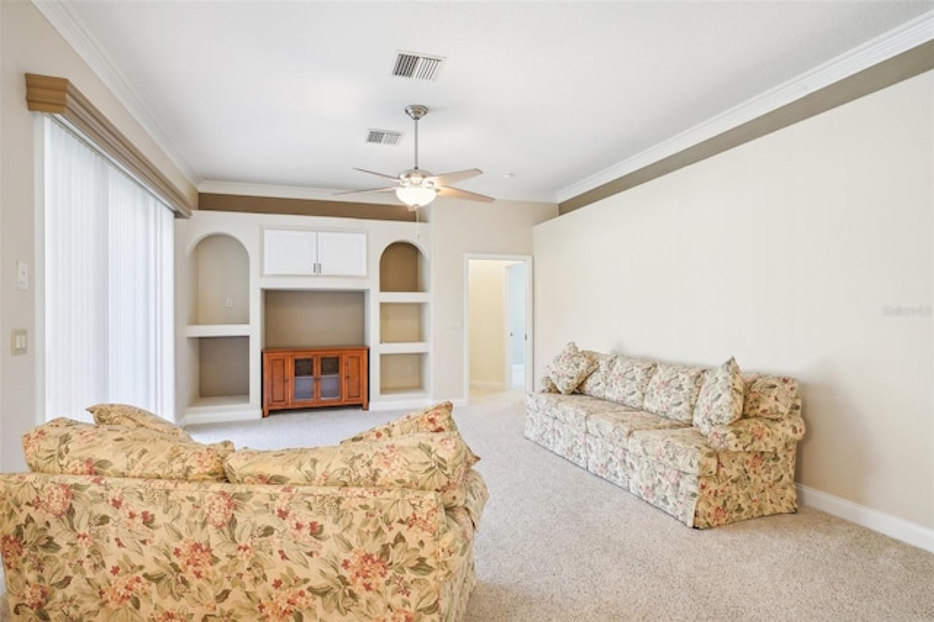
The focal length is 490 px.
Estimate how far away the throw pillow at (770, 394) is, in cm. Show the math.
Edge pixels: (744, 397), (797, 397)
True span ≈ 33.9 cm
Span in pixels = 797 − 744 = 53 px
Depth = focal length × true span / span in pixels = 490 × 33.9 / 53 = 313.4 cm
